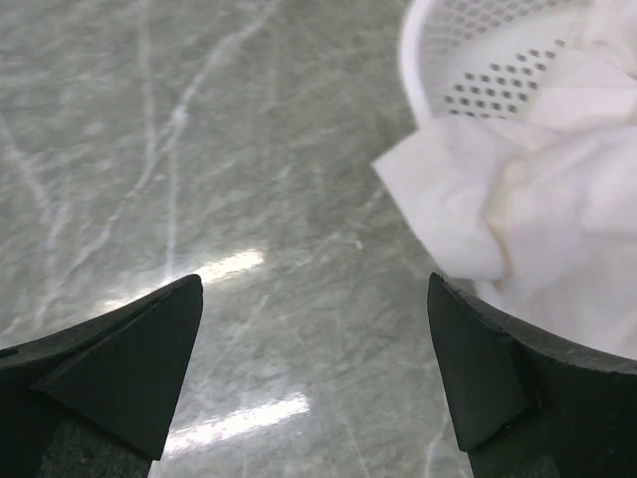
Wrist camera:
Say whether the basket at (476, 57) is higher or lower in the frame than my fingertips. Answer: higher
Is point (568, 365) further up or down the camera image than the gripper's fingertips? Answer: down
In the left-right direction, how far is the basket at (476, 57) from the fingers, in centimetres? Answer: right by 12 centimetres
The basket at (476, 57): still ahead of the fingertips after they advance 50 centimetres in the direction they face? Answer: no
